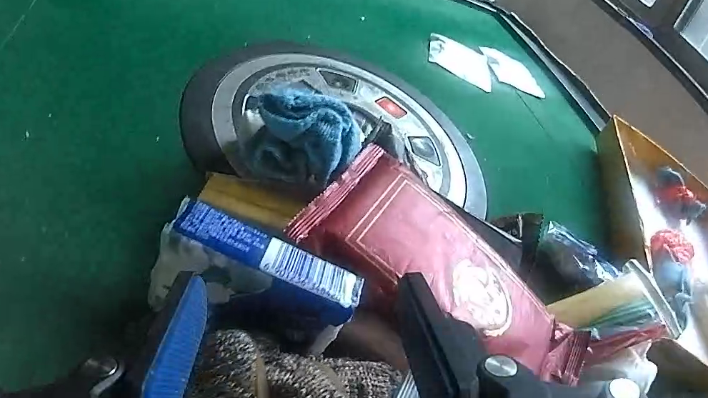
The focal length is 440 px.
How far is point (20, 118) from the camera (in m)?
0.219
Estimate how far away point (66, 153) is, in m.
0.215
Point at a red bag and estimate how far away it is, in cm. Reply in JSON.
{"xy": [378, 224], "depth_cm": 18.5}
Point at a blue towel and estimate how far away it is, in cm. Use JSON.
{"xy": [311, 136], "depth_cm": 20.3}
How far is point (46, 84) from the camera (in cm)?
24.4
